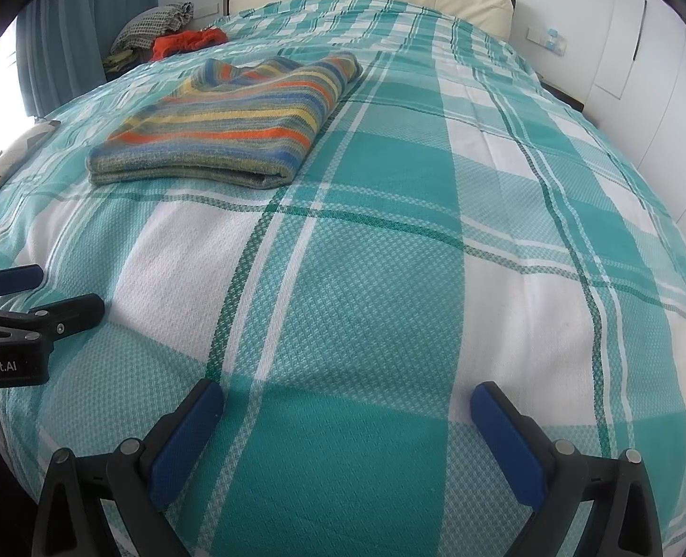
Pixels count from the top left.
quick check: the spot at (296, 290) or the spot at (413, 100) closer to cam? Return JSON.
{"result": "spot at (296, 290)"}
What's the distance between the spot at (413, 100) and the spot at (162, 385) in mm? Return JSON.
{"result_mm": 310}
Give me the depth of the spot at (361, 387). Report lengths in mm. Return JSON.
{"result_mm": 88}
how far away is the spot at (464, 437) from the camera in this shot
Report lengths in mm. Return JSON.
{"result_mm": 79}
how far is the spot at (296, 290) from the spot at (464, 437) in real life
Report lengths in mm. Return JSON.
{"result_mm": 80}
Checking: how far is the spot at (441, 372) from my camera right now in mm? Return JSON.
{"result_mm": 92}
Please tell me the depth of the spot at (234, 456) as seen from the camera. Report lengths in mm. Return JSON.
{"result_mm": 73}
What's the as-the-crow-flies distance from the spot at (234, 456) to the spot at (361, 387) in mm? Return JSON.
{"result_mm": 47}
